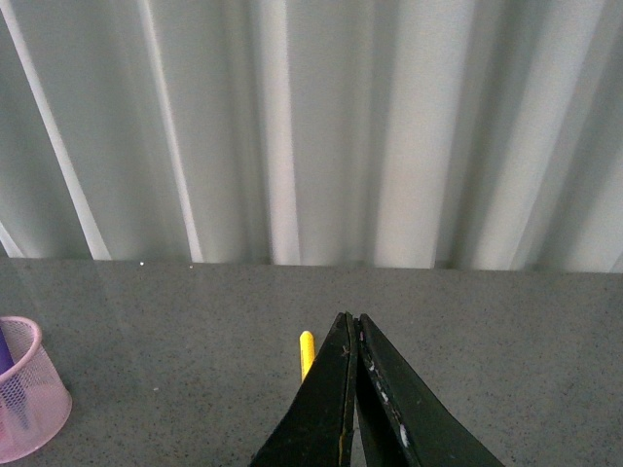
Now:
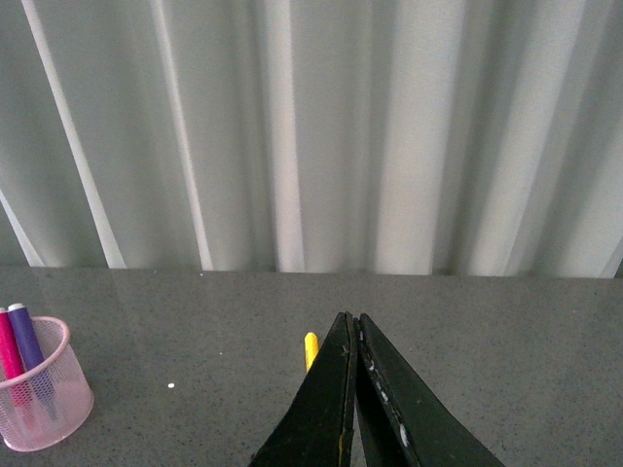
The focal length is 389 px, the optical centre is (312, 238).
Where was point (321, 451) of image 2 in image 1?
on the gripper
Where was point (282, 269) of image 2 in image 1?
[277, 262]
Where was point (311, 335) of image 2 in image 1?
[306, 333]
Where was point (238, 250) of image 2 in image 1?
[229, 241]
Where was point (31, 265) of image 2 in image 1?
[10, 256]
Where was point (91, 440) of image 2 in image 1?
[68, 450]
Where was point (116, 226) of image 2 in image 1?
[99, 215]
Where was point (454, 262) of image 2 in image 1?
[457, 255]
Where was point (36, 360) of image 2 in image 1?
[6, 363]
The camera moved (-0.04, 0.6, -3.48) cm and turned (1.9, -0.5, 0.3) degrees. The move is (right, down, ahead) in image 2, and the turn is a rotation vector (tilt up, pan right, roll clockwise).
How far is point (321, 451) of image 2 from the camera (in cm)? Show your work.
Same point in image 1: it moves with the camera, so can't triangulate
Estimated depth ≈ 5.8 cm
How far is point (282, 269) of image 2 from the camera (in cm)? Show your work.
Same point in image 1: (277, 262)
Lens distortion: small
With the camera's turn undone = (277, 262) rotated by (-1.9, 0.5, -0.3) degrees = (280, 275)
Parallax in y = 275 - 269 = 6 px, too small to triangulate
Estimated depth ≈ 67.0 cm
